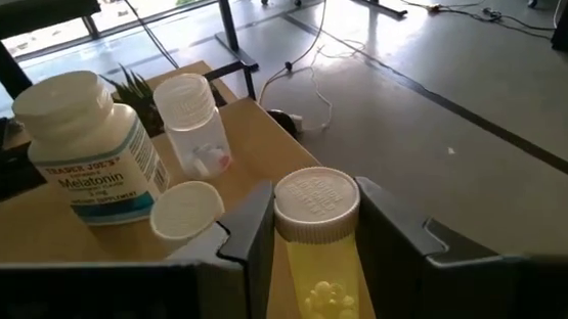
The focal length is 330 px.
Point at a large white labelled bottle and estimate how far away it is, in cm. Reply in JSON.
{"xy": [89, 149], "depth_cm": 15.8}
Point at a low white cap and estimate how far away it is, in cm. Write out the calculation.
Position in the image: (185, 210)
Edge pixels: (153, 231), (216, 191)
Apparent size = √((216 - 153)² + (231 - 191)²) = 75 px
Physical size ≈ 2.5 cm
Depth = focal length · physical size / apparent size = 330 · 2.5 / 75 = 11.0 cm
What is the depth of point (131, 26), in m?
3.30
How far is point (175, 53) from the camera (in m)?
2.69
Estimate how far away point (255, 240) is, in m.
0.07
